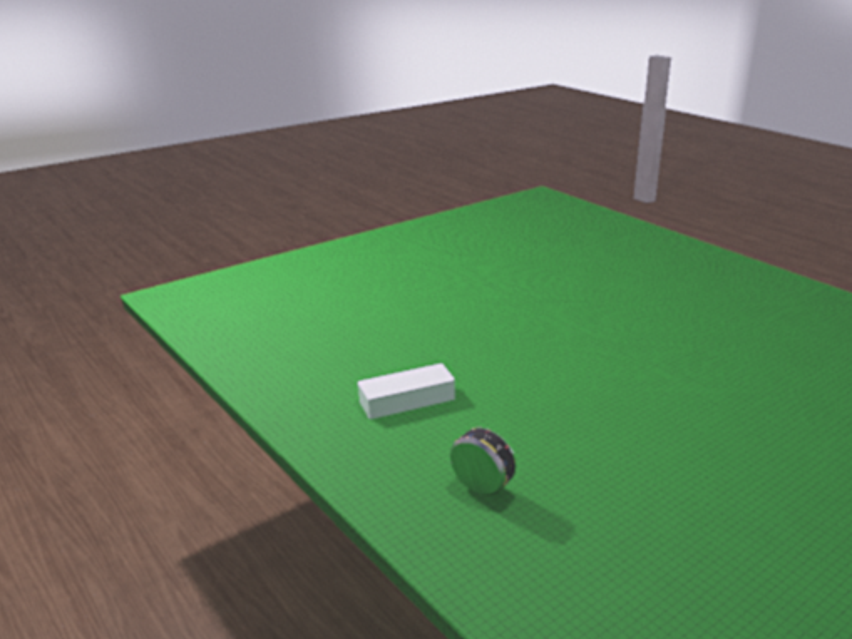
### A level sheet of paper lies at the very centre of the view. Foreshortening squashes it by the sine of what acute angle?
27°

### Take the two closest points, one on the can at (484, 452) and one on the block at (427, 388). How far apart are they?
6.8 in

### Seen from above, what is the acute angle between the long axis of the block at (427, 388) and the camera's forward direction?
71°

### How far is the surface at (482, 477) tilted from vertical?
0°

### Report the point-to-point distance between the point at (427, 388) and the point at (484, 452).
9.5 in

